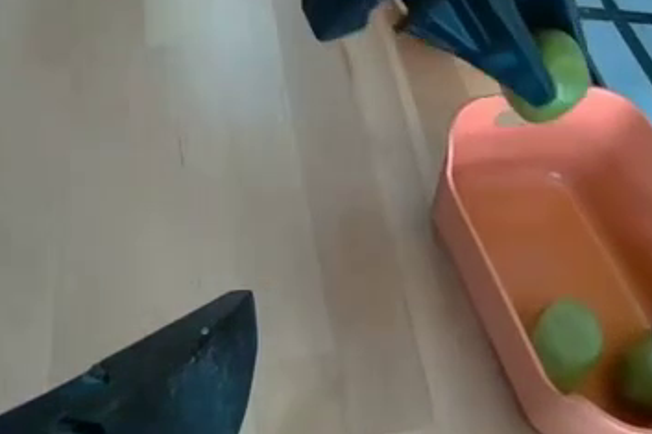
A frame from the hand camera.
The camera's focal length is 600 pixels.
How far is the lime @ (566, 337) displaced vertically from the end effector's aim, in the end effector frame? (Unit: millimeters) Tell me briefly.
115 mm down in the tool frame.
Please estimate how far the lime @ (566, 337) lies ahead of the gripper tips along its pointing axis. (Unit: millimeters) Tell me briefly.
Something like 183 mm.
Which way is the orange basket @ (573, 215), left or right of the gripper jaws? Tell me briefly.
Right for the orange basket @ (573, 215).
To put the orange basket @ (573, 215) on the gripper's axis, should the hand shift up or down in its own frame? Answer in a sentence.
It's down.
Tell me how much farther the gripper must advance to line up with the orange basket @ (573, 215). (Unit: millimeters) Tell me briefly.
Around 302 mm forward.
